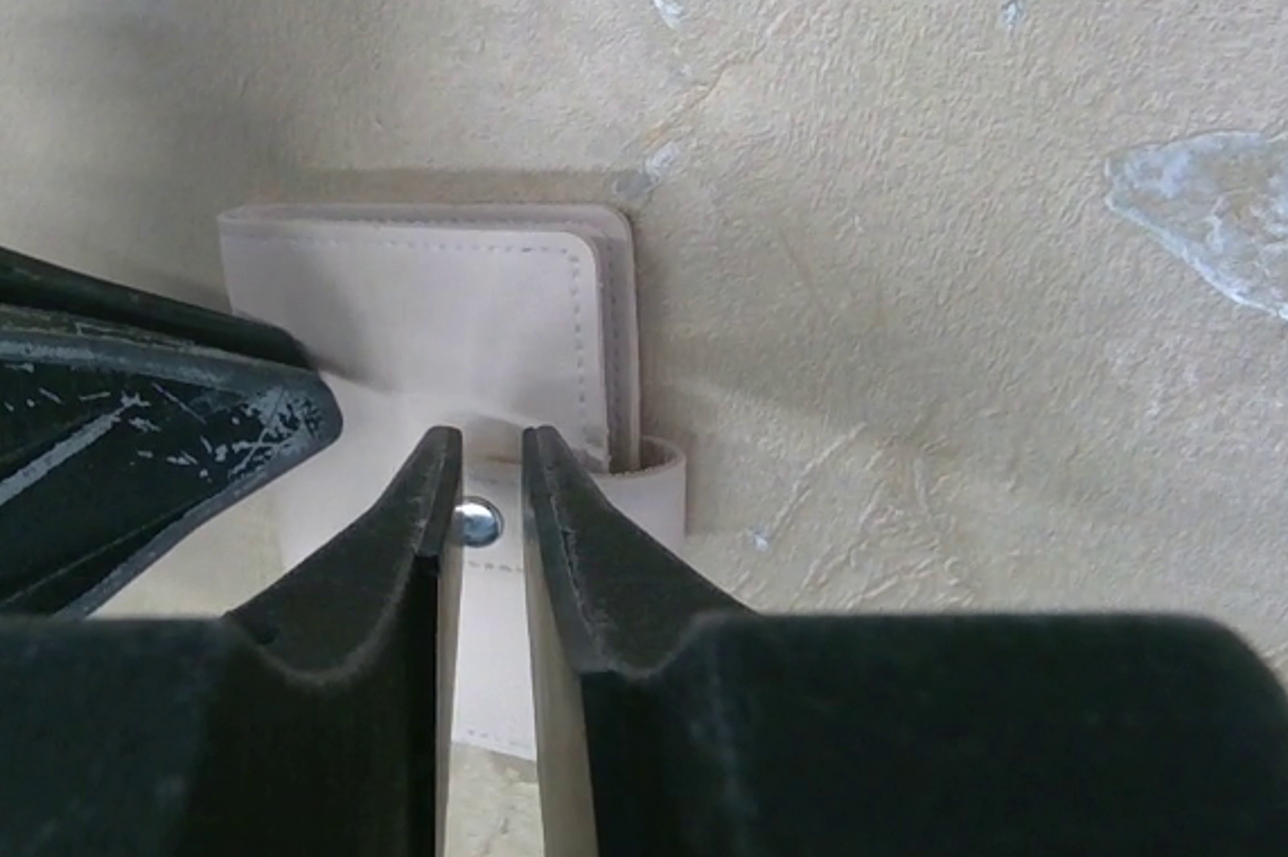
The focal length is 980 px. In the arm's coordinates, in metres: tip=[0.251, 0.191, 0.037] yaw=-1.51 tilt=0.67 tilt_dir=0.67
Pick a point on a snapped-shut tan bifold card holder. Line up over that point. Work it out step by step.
Snapped-shut tan bifold card holder: pixel (459, 305)
Spot straight below the gripper: (528, 407)
Gap right in the picture ≈ -0.012 m
Gap up in the picture ≈ 0.016 m
Picture right, in the arm's axes = (cos(yaw), sin(yaw)) = (cos(-1.51), sin(-1.51)) = (0.061, -0.998)
Picture up, in the arm's axes = (-sin(yaw), cos(yaw)) = (0.998, 0.061)
Move = gap right × picture right + gap up × picture up = -0.012 × (0.061, -0.998) + 0.016 × (0.998, 0.061) = (0.015, 0.013) m
New position = tip + move = (0.251, 0.191) + (0.015, 0.013) = (0.266, 0.204) m
Length of the move = √(0.015² + 0.013²) = 0.01985 m
Already lined up (within 0.02 m)? 0.01985 < 0.02, so yes
